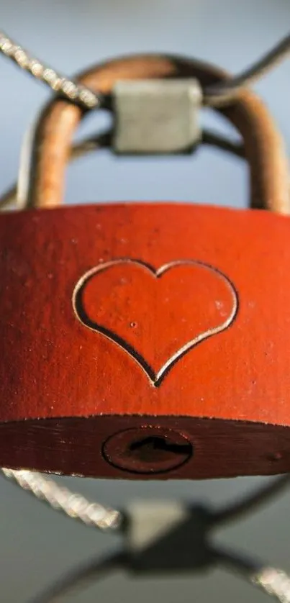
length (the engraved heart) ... 19 millimetres
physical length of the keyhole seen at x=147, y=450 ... 11 millimetres
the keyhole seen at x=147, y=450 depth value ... 218 millimetres
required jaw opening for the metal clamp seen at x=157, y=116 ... 10 millimetres
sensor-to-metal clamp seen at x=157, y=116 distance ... 237 millimetres
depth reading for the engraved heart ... 199 millimetres
